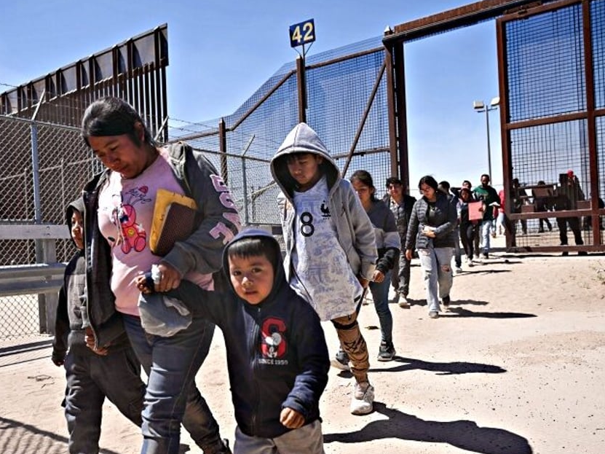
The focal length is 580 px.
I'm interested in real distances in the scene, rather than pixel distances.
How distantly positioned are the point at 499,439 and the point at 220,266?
2013mm

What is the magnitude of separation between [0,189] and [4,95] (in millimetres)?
10534

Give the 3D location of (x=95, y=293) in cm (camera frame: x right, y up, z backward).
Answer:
(-94, -30, -266)

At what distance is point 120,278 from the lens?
8.60 ft

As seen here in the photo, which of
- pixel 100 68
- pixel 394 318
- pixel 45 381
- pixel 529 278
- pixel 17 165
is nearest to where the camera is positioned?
pixel 45 381

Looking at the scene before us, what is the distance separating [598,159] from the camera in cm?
1109

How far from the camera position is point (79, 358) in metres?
2.87

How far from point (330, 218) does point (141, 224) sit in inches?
54.2

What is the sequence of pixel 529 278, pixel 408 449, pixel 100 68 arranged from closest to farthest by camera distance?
pixel 408 449 < pixel 529 278 < pixel 100 68

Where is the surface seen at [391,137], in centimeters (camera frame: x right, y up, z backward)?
(181, 182, -1187)

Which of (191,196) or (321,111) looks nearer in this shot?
(191,196)

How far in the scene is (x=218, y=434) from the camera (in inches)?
119

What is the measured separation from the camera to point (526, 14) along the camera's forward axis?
11555 mm

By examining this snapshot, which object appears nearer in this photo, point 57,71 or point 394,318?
point 394,318

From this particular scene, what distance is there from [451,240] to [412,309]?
53.8 inches

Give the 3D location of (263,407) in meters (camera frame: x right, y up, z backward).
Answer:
(-0.15, -0.72, -2.32)

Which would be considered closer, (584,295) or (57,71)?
(584,295)

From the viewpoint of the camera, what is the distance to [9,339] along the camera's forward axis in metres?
7.75

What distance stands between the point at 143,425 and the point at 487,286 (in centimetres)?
816

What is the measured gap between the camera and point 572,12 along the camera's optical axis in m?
11.2

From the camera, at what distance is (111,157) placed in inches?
100

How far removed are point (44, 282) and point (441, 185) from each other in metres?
6.68

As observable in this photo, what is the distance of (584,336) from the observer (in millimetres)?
5885
